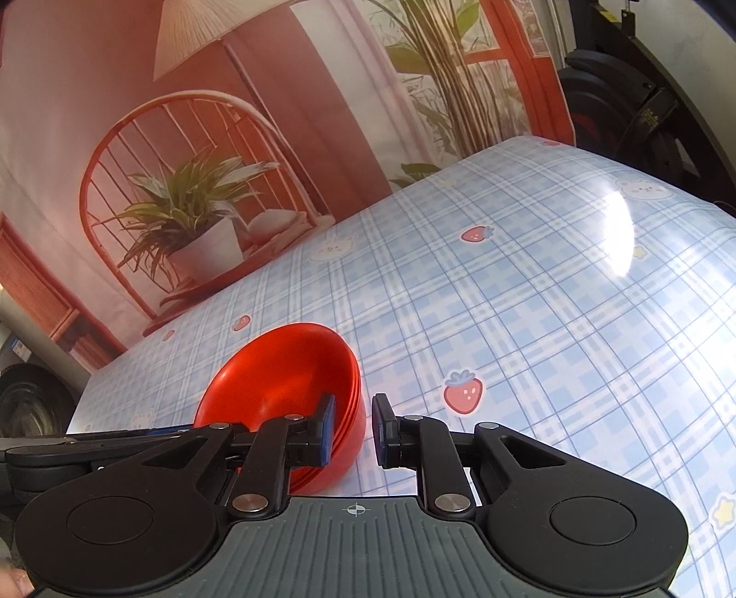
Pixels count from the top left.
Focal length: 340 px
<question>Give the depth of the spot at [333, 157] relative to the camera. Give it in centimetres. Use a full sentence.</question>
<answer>From the viewpoint of this photo, the spot at [333, 157] is 51.2 cm away.</answer>
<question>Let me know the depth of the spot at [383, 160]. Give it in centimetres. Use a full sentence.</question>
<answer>The estimated depth of the spot at [383, 160] from the camera is 52.3 cm.</answer>
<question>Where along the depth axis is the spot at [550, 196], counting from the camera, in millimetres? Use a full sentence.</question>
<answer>Relative to the camera, the spot at [550, 196] sits at a depth of 280 mm.</answer>
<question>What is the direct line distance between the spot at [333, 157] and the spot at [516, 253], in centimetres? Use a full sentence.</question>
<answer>Taking depth into account, the spot at [333, 157] and the spot at [516, 253] are 36.9 cm apart.</answer>
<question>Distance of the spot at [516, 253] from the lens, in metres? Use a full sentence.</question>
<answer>The range from the camera to the spot at [516, 253] is 0.255 m.</answer>
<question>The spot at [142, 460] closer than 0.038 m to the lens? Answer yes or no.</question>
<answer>No</answer>
